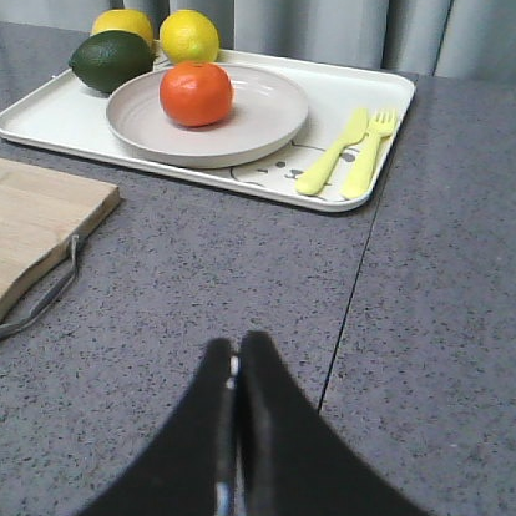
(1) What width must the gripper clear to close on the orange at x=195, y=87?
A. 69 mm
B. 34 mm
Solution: A
